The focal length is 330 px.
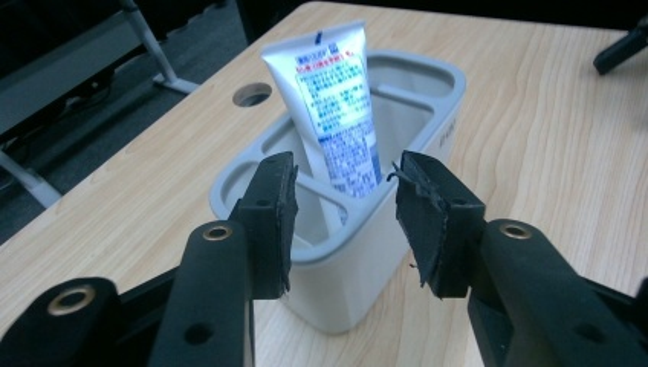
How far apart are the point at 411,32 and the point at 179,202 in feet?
1.187

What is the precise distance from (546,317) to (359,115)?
0.440 ft

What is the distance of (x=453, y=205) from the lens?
0.248 ft

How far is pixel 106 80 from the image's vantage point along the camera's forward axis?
1892mm

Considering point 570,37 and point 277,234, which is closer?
point 277,234

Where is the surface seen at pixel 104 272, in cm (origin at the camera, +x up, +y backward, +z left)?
(-7.4, -27.2, 18.1)

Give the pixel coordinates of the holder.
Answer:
(398, 230)

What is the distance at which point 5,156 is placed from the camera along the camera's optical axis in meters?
1.370

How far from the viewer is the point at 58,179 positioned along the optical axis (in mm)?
1449

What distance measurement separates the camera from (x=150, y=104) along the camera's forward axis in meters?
1.717

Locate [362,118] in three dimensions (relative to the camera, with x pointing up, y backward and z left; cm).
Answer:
(3.4, -17.3, -2.0)

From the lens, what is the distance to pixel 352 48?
0.540 feet

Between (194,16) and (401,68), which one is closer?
(401,68)

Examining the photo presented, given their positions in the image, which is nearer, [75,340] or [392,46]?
[75,340]

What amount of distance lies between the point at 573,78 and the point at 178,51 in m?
2.232

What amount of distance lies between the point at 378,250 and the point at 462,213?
0.111m

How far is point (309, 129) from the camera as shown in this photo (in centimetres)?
17.2

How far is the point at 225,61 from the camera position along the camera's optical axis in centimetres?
190.6
